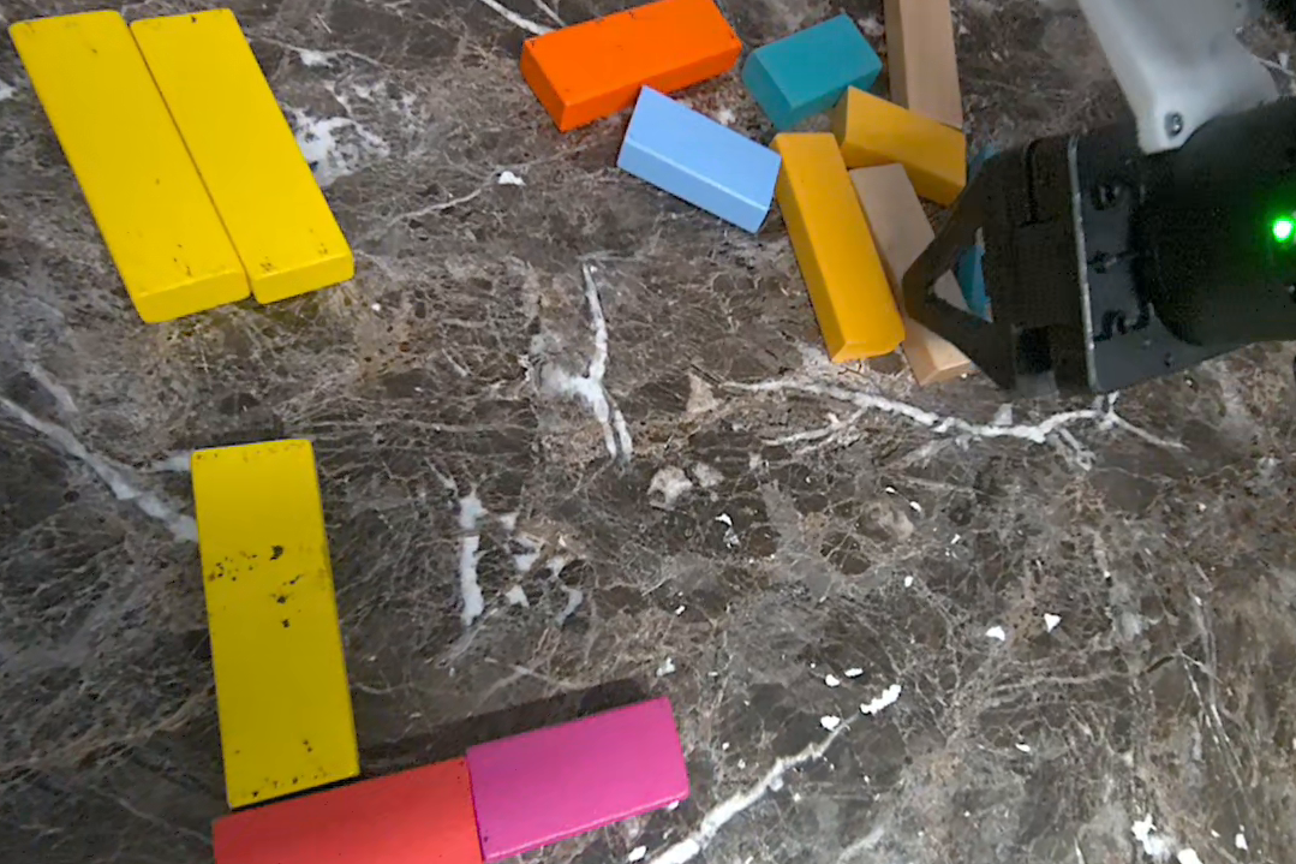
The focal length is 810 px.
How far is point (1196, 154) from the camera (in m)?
0.208
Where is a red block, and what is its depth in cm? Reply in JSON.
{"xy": [330, 856], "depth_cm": 20.2}
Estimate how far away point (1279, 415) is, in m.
0.415
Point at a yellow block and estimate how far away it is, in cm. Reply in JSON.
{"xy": [106, 109], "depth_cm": 23.8}
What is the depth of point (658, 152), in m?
0.305
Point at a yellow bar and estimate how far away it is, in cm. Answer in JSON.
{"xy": [282, 685], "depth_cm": 21.0}
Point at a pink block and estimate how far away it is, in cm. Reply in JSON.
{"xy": [595, 770], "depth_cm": 23.0}
